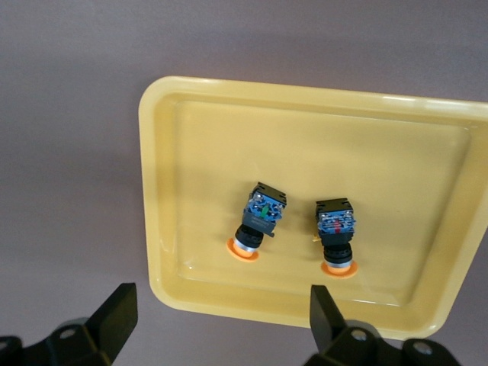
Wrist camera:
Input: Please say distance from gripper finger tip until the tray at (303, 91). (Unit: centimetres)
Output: 17.2 cm
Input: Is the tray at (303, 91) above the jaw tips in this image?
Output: yes
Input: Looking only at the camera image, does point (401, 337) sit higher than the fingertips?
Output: no
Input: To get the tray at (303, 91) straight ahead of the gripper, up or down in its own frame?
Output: up
